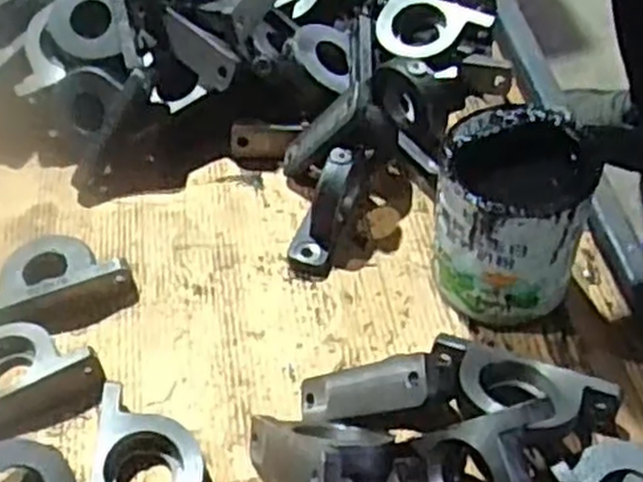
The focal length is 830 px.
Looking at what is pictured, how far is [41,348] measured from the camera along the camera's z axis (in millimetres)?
726

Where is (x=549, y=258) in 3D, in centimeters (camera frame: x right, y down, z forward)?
(18.7, 1.4, 68.7)

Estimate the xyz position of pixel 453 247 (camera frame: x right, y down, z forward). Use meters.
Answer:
(0.113, 0.006, 0.716)

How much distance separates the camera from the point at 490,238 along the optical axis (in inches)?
26.60

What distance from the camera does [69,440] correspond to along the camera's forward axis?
71.2 centimetres

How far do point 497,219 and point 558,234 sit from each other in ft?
0.179

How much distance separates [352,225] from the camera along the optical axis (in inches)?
32.86

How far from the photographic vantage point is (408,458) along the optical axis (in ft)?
2.117

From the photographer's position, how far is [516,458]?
578 mm

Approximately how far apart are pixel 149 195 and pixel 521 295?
1.348 ft

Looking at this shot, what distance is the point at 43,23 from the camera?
2.881 feet

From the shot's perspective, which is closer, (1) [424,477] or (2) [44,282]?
(1) [424,477]

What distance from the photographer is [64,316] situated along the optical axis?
78.5 centimetres

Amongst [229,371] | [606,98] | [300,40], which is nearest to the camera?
[229,371]

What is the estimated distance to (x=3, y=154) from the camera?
0.937 meters

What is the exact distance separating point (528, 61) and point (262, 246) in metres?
0.432

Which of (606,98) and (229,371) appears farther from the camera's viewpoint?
(606,98)

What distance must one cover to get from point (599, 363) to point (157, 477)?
39.8 cm

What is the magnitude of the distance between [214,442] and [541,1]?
907mm

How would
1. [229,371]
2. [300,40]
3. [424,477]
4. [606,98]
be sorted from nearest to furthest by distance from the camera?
[424,477], [229,371], [300,40], [606,98]

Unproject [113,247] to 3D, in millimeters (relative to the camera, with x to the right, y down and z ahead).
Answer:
(-213, 7, 840)

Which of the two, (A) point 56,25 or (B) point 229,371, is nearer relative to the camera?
(B) point 229,371

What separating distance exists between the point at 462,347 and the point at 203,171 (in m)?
0.368
